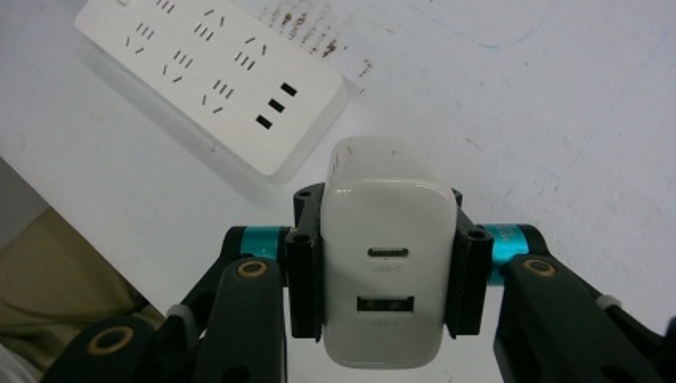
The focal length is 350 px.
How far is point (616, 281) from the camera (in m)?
0.22
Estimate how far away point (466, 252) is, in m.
0.08
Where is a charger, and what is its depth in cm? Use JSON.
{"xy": [388, 203], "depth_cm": 7.5}
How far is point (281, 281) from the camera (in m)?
0.07
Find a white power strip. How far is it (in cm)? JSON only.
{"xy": [263, 96], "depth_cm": 23.9}
